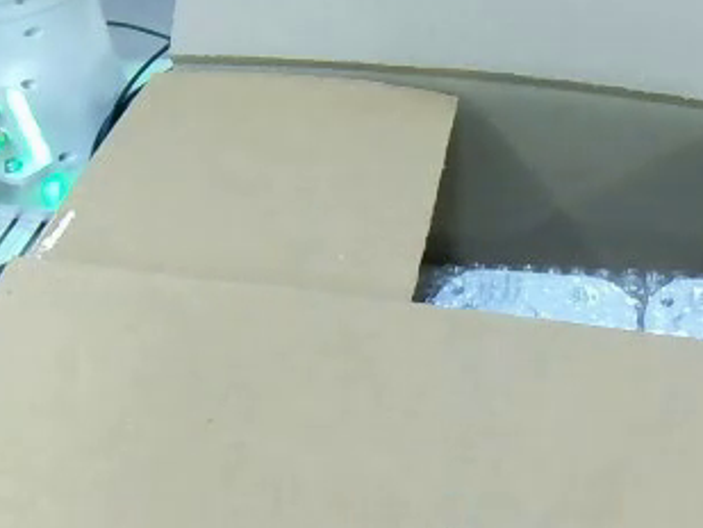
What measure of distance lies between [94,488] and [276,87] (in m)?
0.178

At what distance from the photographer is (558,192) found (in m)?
0.329

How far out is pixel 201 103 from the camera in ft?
0.997

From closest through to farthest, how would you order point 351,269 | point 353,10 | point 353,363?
point 353,363 < point 351,269 < point 353,10

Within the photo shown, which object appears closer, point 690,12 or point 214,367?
point 214,367

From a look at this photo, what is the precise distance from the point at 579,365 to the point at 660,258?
0.534 feet

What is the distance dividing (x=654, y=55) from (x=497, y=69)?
59 mm

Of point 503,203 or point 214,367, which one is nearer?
point 214,367

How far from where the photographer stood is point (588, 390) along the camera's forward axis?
18.9cm

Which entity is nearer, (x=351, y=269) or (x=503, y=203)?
(x=351, y=269)

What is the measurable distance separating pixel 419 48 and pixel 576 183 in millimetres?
83

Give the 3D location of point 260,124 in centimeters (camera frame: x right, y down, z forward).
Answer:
(-3.2, -5.0, 29.0)

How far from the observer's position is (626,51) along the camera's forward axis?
289 millimetres

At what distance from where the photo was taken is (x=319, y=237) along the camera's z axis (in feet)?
0.797

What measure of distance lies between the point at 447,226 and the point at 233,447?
18.7 centimetres

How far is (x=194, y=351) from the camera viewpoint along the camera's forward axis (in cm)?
20.8

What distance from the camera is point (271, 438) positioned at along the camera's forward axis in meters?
0.187

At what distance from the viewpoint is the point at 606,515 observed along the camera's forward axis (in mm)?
164

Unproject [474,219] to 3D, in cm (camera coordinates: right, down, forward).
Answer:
(5.1, -1.9, 34.6)

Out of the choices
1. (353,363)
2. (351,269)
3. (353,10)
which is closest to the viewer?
(353,363)

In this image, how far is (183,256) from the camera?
242mm

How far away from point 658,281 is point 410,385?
0.392 ft

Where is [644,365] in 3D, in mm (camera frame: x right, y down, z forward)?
(72, 24, 193)
